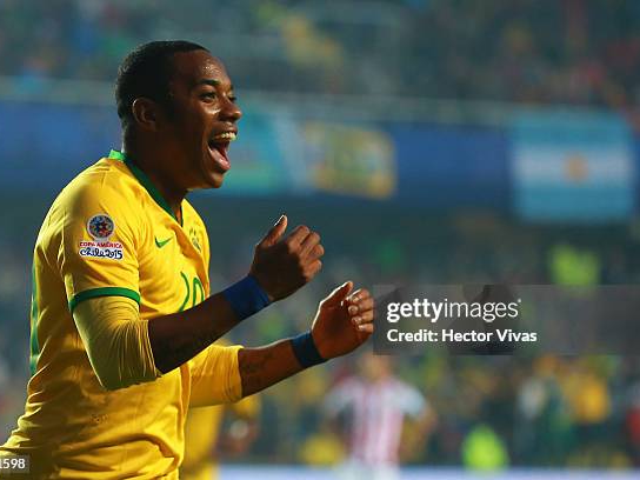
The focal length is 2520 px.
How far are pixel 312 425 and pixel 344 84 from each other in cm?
607

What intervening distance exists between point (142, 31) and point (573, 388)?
794 cm

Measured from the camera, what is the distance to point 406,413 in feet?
89.5

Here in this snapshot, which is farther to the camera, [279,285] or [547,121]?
[547,121]

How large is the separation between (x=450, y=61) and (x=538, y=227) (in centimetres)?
310

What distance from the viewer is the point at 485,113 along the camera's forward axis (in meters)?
32.4

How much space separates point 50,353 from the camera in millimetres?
5388

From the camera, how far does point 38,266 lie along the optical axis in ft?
17.9

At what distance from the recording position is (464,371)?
2974 centimetres

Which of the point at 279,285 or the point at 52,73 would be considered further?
the point at 52,73

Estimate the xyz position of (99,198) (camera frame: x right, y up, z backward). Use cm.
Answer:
(-46, 9, -526)

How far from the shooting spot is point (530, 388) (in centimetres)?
2917

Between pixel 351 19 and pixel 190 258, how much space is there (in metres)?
28.9

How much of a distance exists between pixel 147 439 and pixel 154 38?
92.2 ft

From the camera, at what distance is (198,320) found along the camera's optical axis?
16.4ft

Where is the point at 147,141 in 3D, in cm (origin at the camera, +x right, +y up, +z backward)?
(-40, 23, -578)

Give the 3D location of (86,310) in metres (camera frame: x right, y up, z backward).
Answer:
(-0.47, -0.14, -5.05)

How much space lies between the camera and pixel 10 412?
91.0 ft

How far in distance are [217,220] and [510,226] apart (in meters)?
3.80

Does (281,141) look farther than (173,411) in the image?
Yes

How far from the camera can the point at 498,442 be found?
94.5 ft
